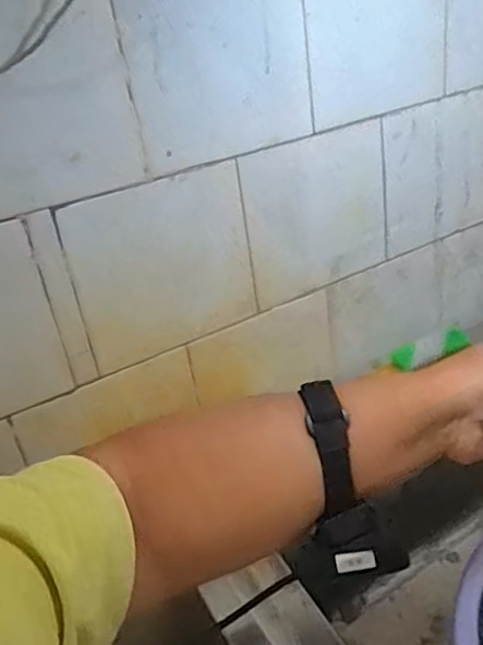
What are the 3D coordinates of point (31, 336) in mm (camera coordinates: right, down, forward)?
(-161, 9, 490)

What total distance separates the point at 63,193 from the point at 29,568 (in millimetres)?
254

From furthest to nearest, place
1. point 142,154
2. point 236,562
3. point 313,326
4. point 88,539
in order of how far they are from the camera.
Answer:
point 313,326 → point 142,154 → point 236,562 → point 88,539

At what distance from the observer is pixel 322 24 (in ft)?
1.585

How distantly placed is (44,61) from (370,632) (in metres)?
0.592

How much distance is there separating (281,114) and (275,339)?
0.212 m

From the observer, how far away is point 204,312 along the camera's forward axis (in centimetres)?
54.7

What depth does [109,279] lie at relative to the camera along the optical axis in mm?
499

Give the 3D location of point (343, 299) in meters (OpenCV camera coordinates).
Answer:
(0.103, -0.024, 0.615)

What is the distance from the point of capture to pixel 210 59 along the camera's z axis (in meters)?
0.452

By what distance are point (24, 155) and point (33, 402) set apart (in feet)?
0.638

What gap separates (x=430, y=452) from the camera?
1.370ft

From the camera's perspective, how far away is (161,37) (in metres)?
0.432

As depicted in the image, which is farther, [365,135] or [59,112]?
[365,135]

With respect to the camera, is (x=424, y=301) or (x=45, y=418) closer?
(x=45, y=418)

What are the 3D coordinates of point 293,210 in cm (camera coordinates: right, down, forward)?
(4.7, -10.0, 54.1)

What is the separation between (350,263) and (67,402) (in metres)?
0.288

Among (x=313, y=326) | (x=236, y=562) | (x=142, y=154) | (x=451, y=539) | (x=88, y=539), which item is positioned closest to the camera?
(x=88, y=539)

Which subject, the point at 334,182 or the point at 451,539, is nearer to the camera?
the point at 334,182

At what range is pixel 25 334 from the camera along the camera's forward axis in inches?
19.19

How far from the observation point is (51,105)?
413 mm

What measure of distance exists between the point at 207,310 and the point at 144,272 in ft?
0.228

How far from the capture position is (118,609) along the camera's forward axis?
342 mm
